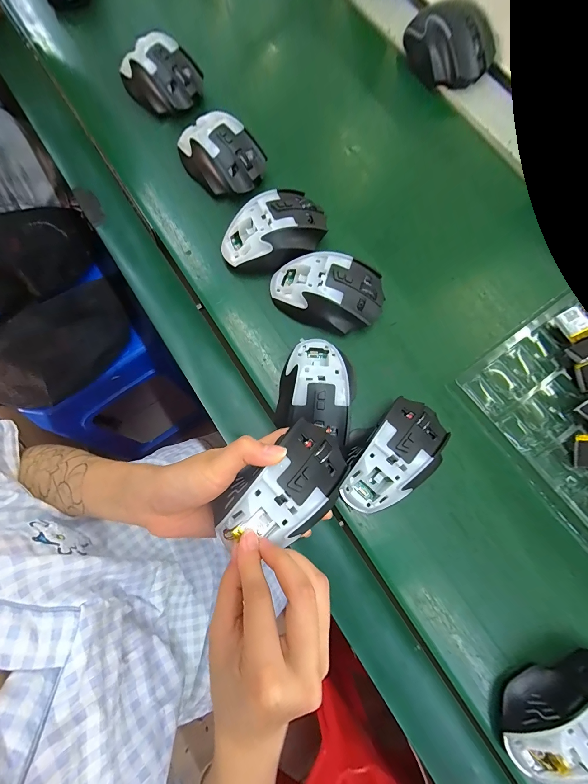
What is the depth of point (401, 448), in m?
0.264
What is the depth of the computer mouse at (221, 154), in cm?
35.2
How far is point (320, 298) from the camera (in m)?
0.296
